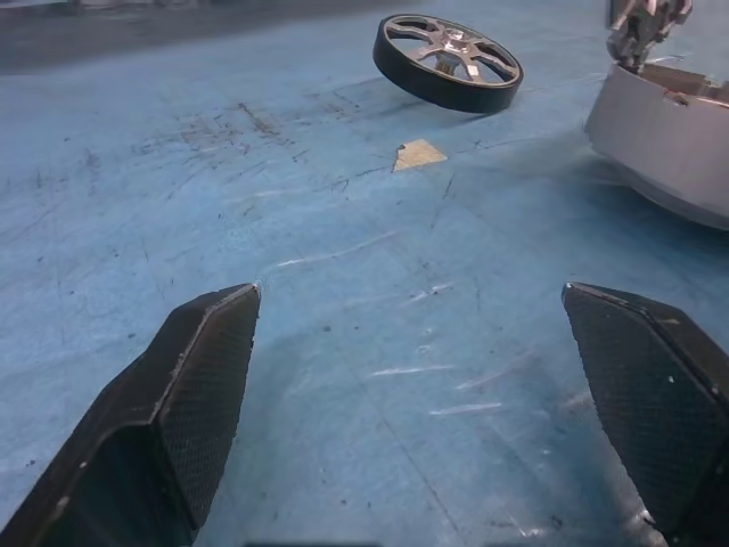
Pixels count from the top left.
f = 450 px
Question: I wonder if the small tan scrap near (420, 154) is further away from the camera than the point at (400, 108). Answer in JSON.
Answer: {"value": false}

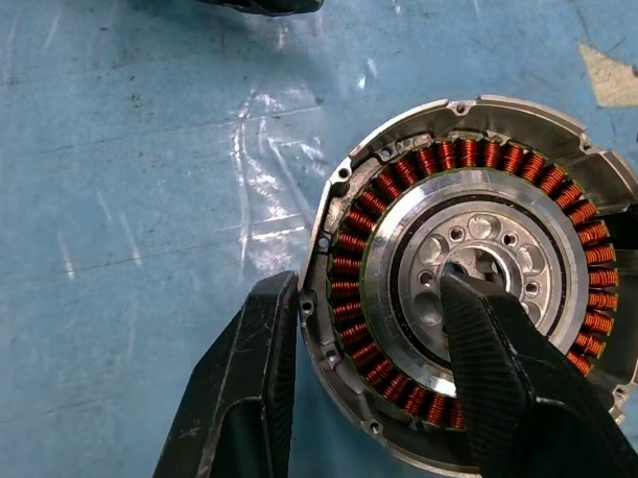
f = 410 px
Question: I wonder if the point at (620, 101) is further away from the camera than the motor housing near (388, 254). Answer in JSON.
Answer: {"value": true}

